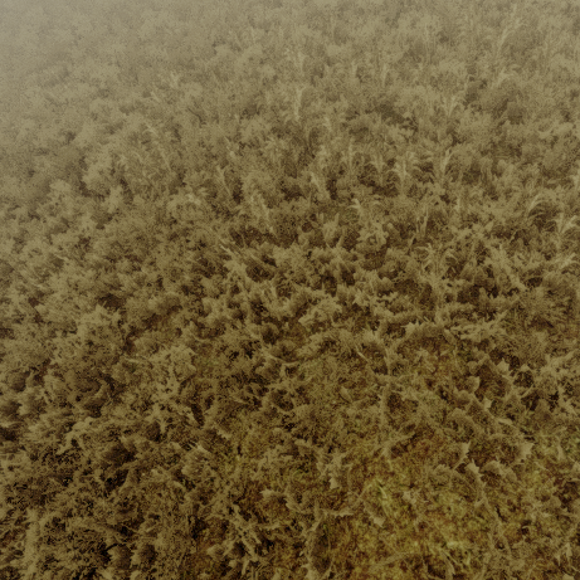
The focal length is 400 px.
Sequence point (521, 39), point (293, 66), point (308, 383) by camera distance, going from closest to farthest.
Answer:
point (308, 383)
point (521, 39)
point (293, 66)

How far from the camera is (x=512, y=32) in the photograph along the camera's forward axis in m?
5.65

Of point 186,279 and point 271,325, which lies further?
point 186,279

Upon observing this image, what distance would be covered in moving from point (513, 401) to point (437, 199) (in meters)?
2.46

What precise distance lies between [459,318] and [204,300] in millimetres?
3027

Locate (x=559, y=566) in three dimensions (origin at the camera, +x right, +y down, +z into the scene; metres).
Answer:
(2.15, 2.18, 3.42)

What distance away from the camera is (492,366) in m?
4.09

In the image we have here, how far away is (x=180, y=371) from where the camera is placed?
486 centimetres

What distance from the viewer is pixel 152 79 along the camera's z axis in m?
8.22

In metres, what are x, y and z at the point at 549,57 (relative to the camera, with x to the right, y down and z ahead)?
(3.58, -3.22, 5.16)

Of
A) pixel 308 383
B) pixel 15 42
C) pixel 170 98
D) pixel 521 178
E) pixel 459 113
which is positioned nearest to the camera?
pixel 308 383

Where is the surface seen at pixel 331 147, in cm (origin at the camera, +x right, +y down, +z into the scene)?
(59, -202, 550)

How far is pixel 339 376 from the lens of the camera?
4.21 meters

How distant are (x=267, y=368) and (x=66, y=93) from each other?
27.1 feet

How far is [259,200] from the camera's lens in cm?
515

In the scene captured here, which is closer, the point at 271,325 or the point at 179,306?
the point at 271,325

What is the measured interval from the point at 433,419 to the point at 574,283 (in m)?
2.02

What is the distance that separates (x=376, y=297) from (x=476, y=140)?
2.68 m

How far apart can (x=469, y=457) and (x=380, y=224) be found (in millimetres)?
2595

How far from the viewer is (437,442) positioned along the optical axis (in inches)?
159

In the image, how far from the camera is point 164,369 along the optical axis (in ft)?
17.1

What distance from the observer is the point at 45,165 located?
25.4 feet

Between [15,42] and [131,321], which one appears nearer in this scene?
[131,321]
